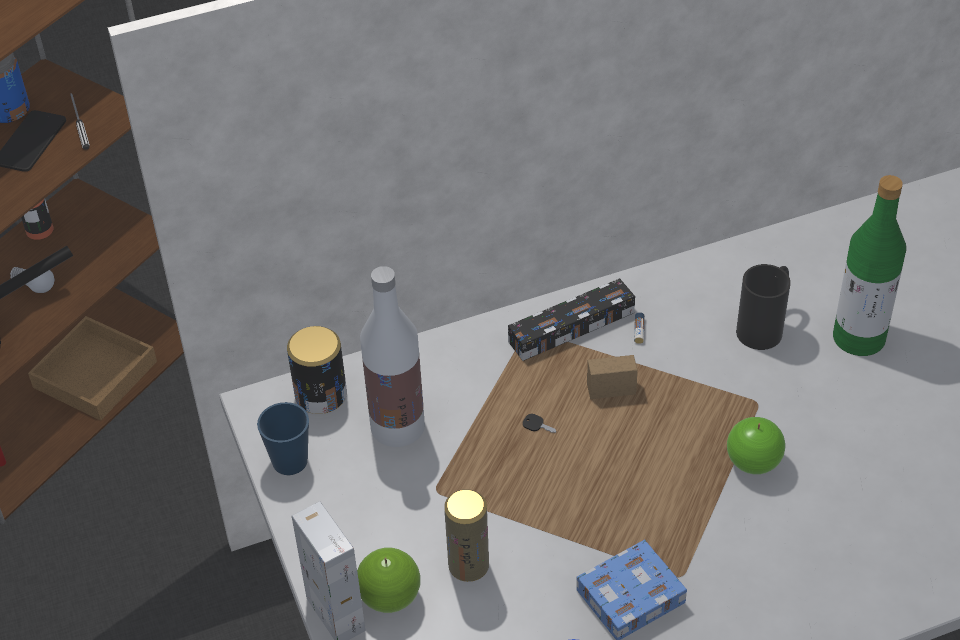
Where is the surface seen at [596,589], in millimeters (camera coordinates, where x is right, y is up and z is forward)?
(147, -339, 2106)

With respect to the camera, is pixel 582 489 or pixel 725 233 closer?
pixel 582 489

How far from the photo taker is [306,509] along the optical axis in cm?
201.8

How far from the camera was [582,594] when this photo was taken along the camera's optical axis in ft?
6.985

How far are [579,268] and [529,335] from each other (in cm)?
52.6

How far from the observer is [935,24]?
2.808 metres

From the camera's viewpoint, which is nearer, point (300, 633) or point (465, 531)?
point (465, 531)

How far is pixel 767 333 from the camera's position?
7.839ft

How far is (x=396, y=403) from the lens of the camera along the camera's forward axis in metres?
2.243

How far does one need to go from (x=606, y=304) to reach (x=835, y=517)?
1.506 feet

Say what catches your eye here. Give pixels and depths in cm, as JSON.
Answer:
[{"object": "bottle", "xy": [391, 367], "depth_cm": 218.9}, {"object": "box", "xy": [612, 376], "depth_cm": 232.8}]

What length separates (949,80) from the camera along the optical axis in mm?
2922

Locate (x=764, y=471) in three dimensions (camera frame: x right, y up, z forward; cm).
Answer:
(37.9, -20.2, 223.2)

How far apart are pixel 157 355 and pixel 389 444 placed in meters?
1.226

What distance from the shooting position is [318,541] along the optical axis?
1.986 meters

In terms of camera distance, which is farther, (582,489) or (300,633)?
(300,633)

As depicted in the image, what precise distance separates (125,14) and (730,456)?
8.207ft

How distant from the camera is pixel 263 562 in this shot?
10.047ft
